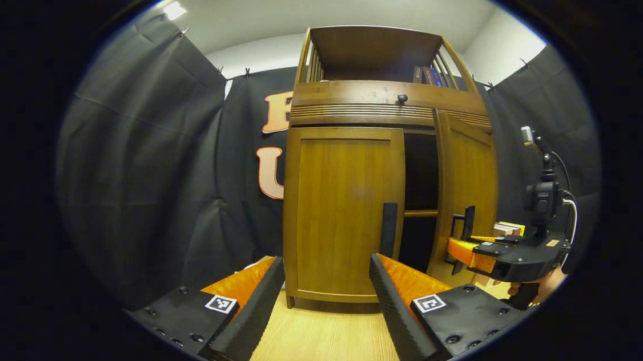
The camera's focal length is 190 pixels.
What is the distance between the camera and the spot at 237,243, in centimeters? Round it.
I'd estimate 98 cm.
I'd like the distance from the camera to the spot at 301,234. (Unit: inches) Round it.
16 in or so.
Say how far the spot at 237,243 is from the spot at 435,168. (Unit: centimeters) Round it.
The distance is about 110 cm.
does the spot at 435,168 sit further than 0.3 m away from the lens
yes
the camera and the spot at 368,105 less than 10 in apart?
no
